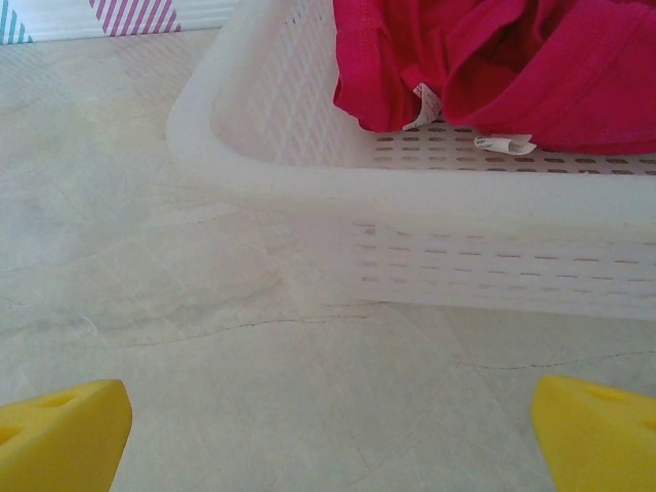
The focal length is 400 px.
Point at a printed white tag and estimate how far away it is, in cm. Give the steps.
Location: (506, 144)
Endpoints: (475, 145), (535, 145)
Size in the image = 535 - 475 = 60 px
Actual size ≈ 3.0 cm
Depth = focal length × actual size / size in the image = 400 × 3.0 / 60 = 20.0 cm
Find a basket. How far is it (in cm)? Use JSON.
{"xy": [415, 215], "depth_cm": 9.0}
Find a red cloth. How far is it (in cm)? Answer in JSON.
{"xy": [557, 71], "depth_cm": 17.4}
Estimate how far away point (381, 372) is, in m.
0.166
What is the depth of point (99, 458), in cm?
8.3
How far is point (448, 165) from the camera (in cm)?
23.7
